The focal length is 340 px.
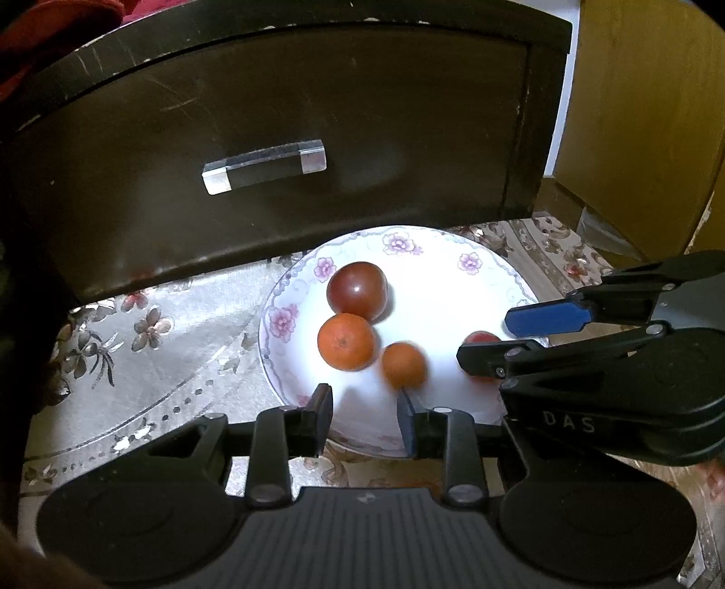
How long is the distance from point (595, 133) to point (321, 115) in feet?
2.437

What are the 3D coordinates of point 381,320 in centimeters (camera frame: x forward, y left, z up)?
(23.6, -1.1, -0.5)

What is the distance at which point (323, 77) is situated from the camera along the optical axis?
0.624 ft

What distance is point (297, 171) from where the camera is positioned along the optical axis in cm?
22.4

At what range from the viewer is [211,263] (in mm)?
277

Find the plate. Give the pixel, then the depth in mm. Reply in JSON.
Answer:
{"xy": [493, 268], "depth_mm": 234}

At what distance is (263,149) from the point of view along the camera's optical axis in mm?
218

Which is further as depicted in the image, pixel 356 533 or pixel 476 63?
pixel 476 63

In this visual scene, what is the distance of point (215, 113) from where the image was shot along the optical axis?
0.611 feet

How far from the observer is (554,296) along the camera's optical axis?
25.2cm

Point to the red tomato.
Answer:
(483,338)

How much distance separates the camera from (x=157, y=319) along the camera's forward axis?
0.244 meters

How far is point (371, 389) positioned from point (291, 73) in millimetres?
216

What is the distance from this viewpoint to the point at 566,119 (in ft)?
2.122

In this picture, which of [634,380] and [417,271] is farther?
[417,271]

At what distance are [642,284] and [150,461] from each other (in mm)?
202

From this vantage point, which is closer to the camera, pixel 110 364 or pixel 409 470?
pixel 409 470

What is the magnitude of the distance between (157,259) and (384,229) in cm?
19.9

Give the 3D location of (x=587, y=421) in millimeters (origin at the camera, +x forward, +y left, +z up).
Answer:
(73, -60, -29)
